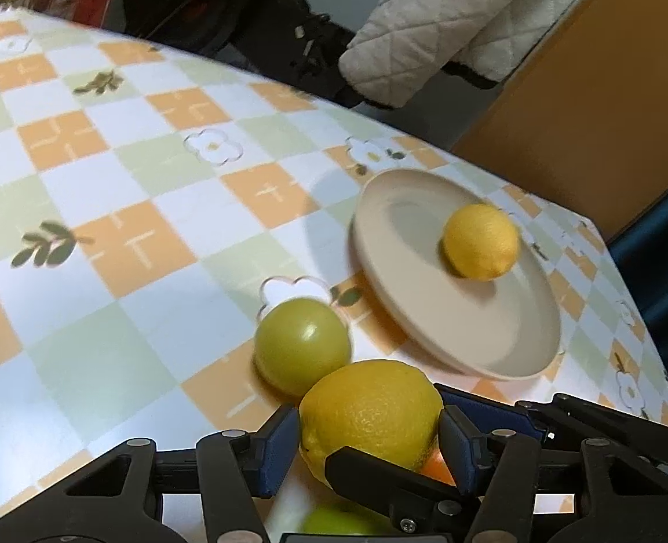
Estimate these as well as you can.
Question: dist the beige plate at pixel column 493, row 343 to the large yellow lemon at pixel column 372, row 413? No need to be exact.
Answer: Close to 8 inches.

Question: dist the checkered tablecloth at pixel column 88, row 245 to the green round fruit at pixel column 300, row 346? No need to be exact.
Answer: Close to 5 inches.

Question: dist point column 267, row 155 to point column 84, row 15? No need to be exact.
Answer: Close to 34 inches.

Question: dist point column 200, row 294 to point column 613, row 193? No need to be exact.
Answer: Close to 26 inches.

